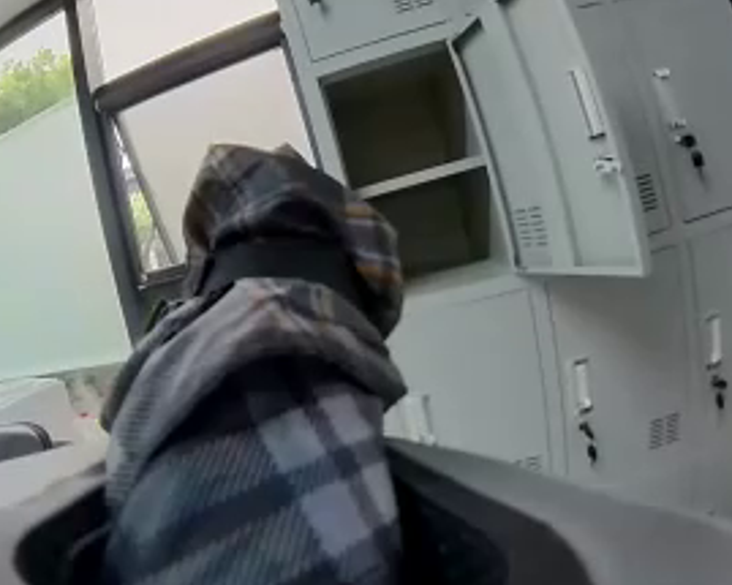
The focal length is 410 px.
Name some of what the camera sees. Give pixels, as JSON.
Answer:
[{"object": "umbrella", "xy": [248, 444]}]

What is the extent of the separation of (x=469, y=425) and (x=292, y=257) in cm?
74.2

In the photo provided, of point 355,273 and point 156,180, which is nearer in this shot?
point 355,273

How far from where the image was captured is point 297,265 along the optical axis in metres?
0.112

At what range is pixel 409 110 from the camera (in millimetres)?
1078

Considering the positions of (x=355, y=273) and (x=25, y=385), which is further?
(x=25, y=385)

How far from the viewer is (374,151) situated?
1.099m

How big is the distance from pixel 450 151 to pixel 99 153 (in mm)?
1372

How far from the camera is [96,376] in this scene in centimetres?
167.3

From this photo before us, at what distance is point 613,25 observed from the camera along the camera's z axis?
652mm

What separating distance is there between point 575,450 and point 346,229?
83.7 centimetres

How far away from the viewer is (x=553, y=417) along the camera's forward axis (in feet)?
2.523

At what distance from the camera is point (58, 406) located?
3.724 feet

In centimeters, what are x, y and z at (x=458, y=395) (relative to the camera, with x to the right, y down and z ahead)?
(17.0, 18.7, 76.6)

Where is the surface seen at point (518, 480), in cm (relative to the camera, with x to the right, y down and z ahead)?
(3.3, 3.9, 8.6)

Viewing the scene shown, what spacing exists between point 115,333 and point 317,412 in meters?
1.890

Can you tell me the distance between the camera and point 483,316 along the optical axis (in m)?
0.741

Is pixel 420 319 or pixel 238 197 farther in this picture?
pixel 420 319
